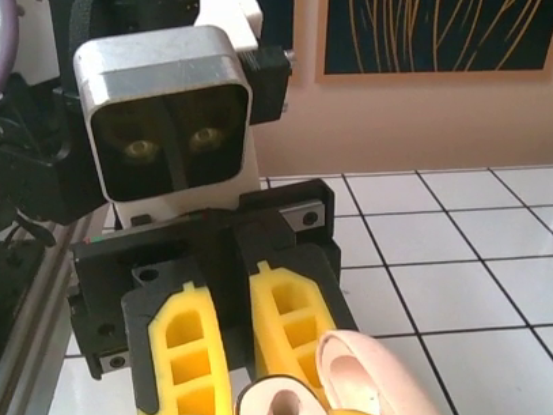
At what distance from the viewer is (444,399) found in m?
0.398

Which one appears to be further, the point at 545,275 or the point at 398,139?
the point at 398,139

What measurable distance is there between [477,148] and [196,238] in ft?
2.353

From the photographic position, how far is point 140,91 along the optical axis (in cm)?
12.8

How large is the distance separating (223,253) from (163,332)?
43 mm

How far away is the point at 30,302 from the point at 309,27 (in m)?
0.472

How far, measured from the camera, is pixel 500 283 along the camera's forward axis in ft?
1.714

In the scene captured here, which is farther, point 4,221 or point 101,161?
point 4,221

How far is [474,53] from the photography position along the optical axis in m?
0.748

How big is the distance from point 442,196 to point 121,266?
56.3 cm

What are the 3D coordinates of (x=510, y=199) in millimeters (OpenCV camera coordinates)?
(286, -9, 669)

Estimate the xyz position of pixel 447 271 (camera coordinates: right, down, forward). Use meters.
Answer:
(0.170, 0.064, 0.539)

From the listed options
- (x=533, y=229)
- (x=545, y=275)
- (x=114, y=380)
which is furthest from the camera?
(x=533, y=229)

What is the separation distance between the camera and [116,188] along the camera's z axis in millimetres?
148

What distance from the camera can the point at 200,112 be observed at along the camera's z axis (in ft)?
0.462

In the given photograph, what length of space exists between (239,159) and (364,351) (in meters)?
0.070

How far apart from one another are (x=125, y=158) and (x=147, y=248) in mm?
43

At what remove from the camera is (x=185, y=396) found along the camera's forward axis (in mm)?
136

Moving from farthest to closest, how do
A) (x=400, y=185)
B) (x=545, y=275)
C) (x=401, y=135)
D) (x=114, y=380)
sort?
(x=401, y=135) > (x=400, y=185) > (x=545, y=275) > (x=114, y=380)

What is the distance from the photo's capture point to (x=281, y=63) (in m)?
0.154

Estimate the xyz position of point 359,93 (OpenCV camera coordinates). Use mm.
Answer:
(113, -156, 753)

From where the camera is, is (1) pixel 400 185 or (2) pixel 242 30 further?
(1) pixel 400 185

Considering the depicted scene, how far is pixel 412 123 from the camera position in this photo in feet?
2.563
